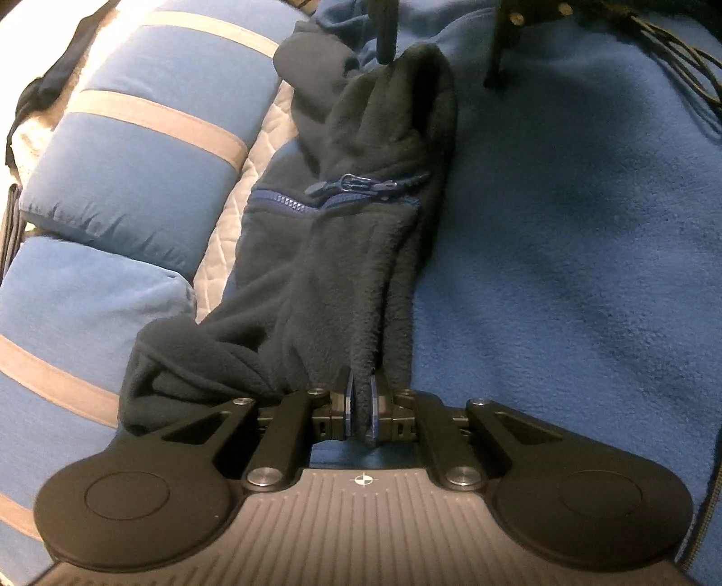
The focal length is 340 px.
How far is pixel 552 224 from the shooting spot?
0.11 m

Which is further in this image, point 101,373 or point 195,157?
point 195,157

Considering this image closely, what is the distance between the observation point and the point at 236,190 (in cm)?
40.1

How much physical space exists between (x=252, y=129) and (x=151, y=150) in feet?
0.48

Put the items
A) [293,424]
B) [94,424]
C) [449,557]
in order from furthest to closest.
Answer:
[94,424] → [293,424] → [449,557]

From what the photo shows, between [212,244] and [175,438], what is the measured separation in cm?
36.1

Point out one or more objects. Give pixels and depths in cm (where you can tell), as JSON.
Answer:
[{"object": "dark fleece jacket", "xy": [362, 234]}, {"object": "striped blue pillows", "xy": [136, 148], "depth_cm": 32.4}, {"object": "blue blanket", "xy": [564, 253]}]

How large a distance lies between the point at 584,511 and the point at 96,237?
0.47 meters

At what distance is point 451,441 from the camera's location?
71 mm

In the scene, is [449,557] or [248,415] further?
[248,415]

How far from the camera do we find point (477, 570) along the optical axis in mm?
34

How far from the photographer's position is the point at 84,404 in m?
0.26

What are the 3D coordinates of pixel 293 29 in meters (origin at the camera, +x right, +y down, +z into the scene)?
(-0.121, -0.473, 0.435)

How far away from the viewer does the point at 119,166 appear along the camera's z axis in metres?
0.32

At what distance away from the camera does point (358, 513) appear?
0.05 m

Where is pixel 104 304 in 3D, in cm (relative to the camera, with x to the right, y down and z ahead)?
(-29.2, 0.6, 29.8)

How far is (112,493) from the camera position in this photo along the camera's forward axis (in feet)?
0.14

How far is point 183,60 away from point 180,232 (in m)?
0.28
